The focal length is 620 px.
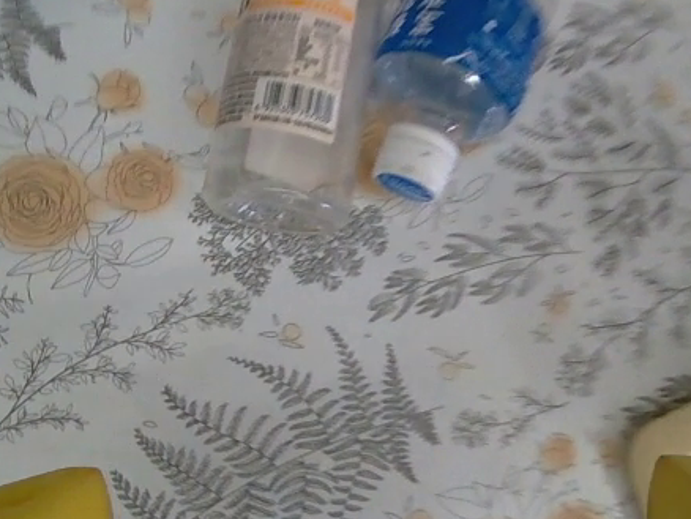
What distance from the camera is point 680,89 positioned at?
0.323 metres

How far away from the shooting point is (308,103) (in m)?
0.221

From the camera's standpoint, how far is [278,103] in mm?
218

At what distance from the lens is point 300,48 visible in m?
0.222

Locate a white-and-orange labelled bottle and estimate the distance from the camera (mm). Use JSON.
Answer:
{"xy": [287, 54], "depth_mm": 221}

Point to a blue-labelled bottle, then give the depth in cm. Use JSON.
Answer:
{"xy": [453, 54], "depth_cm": 22.9}

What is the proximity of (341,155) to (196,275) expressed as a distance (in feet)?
0.268

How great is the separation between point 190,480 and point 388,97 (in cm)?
17.8

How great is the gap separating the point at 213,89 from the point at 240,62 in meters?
0.050

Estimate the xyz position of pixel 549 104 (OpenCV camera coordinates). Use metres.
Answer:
(0.103, -0.078, 0.306)

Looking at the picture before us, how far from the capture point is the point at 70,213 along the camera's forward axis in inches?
10.00

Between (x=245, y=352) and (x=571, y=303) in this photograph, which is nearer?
(x=245, y=352)

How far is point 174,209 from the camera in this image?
26.3 cm

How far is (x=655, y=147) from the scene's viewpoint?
315 mm

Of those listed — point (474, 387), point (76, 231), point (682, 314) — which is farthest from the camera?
point (682, 314)

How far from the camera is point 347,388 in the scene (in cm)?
26.7

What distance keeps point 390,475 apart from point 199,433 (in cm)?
8.3

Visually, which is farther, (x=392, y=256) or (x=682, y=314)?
(x=682, y=314)

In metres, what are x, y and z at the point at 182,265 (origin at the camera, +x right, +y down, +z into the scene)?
(-0.068, 0.003, 0.260)
